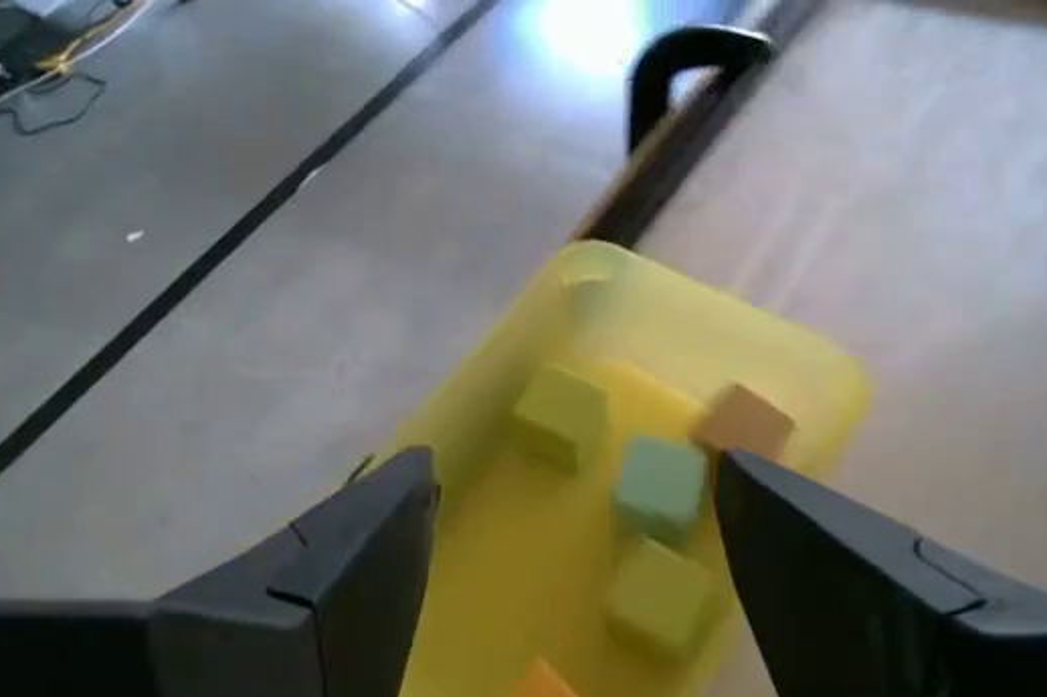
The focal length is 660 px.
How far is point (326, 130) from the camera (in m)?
1.859
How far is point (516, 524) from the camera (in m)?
0.273
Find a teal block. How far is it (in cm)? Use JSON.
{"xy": [659, 485], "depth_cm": 24.1}
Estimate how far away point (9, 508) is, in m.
1.338
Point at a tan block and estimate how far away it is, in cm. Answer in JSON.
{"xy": [744, 423], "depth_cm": 25.0}
